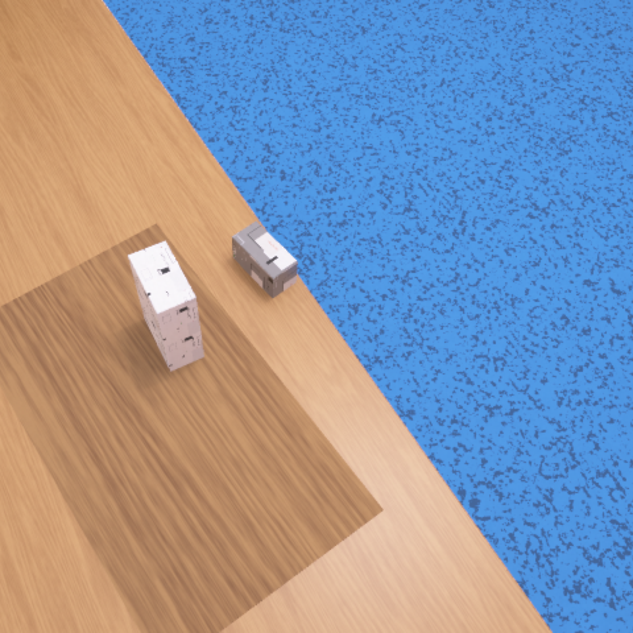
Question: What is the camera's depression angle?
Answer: approximately 59°

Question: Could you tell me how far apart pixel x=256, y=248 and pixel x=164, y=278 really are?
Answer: approximately 15 centimetres

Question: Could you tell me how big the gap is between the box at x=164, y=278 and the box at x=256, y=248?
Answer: approximately 9 centimetres

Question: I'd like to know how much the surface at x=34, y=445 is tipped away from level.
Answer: approximately 7°

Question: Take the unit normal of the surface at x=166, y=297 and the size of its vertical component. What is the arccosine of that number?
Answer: approximately 0°

